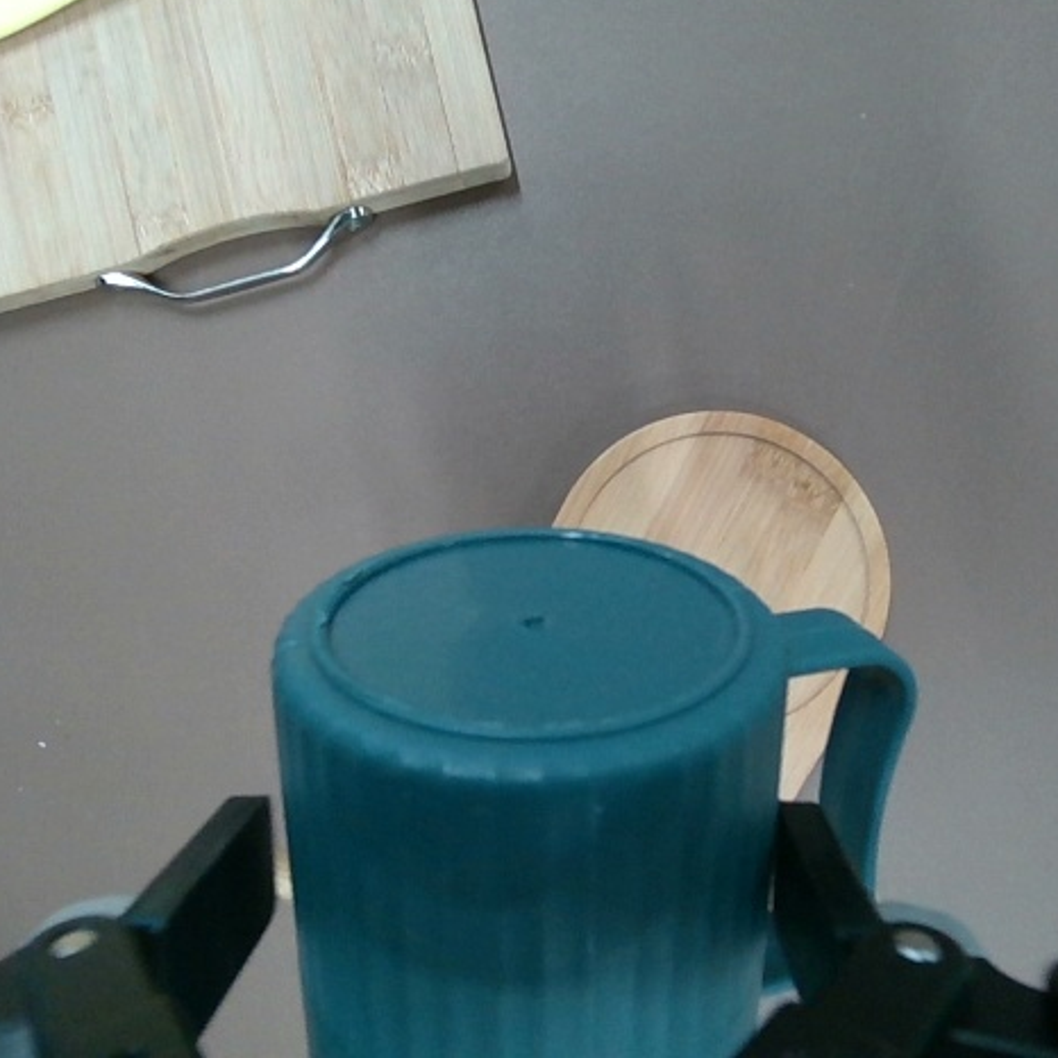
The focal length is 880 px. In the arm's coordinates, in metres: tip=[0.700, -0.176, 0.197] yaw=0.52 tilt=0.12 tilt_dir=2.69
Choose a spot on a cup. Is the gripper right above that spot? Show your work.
Cup: pixel (525, 743)
Spot straight below the gripper: (521, 855)
Gap right in the image ≈ 0.008 m
Gap up in the image ≈ 0.034 m
Image right, in the arm's axes = (cos(yaw), sin(yaw)) = (cos(0.52), sin(0.52)) = (0.868, 0.497)
Image up, in the arm's axes = (-sin(yaw), cos(yaw)) = (-0.497, 0.868)
Move = gap right × image right + gap up × image up = 0.008 × (0.868, 0.497) + 0.034 × (-0.497, 0.868) = (-0.010, 0.033) m
New position = tip + move = (0.700, -0.176) + (-0.010, 0.033) = (0.690, -0.143) m
Distance to move = √((-0.010)² + 0.033²) = 0.034 m
Lined up (within 0.02 m)? 0.034 ≥ 0.02, so no
